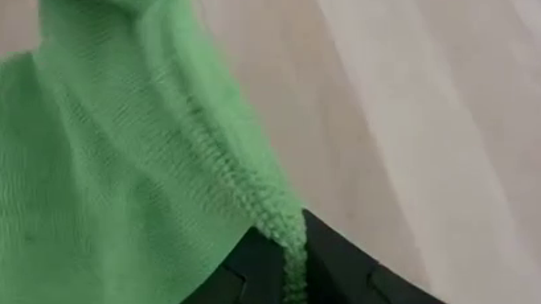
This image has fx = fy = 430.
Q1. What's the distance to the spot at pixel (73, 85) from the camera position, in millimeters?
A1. 160

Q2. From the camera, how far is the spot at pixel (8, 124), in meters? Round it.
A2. 0.17

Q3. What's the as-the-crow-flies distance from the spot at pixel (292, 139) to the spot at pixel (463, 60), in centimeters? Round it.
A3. 9

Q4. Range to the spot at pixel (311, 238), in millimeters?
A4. 88

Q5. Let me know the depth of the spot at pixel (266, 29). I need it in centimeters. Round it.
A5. 20

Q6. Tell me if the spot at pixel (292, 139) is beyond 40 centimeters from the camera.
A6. No

